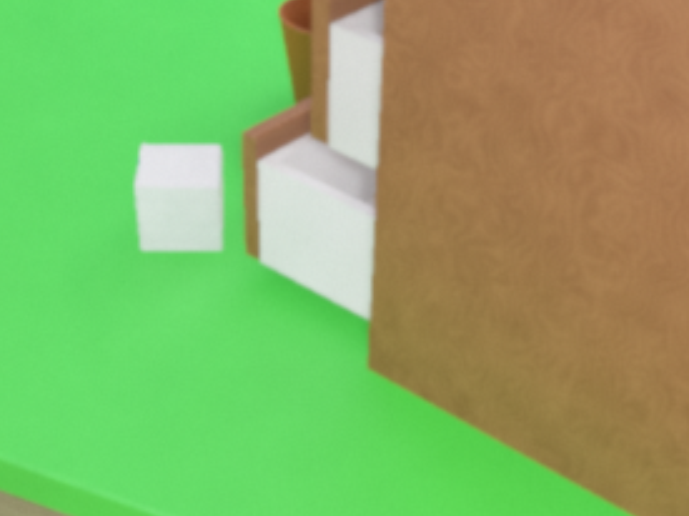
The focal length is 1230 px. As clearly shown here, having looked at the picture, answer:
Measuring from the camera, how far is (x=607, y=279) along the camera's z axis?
600 millimetres

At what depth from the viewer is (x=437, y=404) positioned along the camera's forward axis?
2.397 ft

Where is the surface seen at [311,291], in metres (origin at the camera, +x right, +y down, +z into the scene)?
(-0.021, 0.023, 0.821)

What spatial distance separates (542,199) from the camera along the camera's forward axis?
1.986 feet

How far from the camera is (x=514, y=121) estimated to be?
596mm

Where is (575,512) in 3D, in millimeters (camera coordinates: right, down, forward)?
(127, 141, 664)

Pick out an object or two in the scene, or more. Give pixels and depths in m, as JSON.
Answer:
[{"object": "cube", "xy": [179, 199], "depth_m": 0.829}]

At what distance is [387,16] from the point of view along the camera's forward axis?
2.038 ft

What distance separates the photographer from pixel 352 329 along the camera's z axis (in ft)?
2.593

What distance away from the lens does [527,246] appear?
0.626m

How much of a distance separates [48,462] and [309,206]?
21.3 centimetres

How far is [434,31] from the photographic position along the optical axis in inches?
23.81
